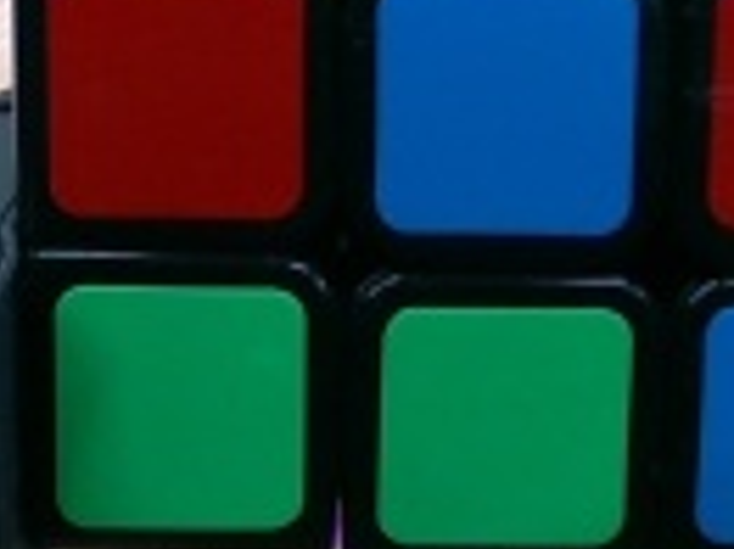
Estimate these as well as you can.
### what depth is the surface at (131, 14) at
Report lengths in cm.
7.4

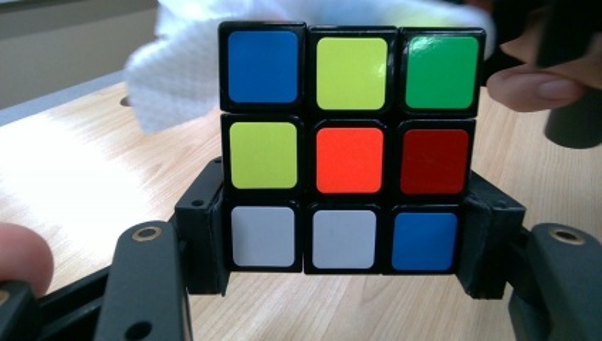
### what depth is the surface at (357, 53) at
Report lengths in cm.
6.8

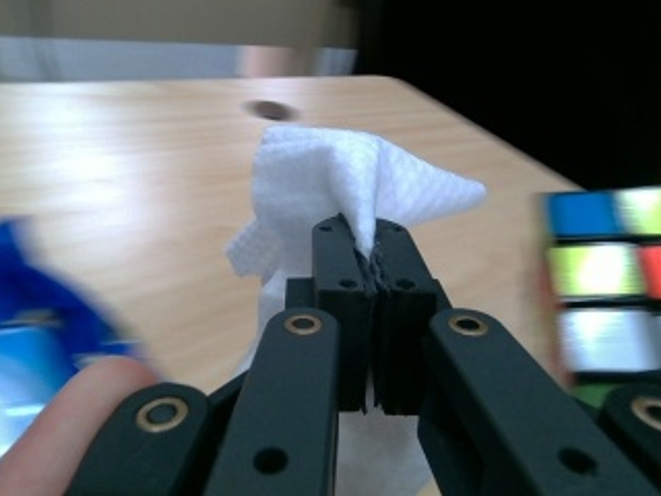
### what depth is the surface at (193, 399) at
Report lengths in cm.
6.0

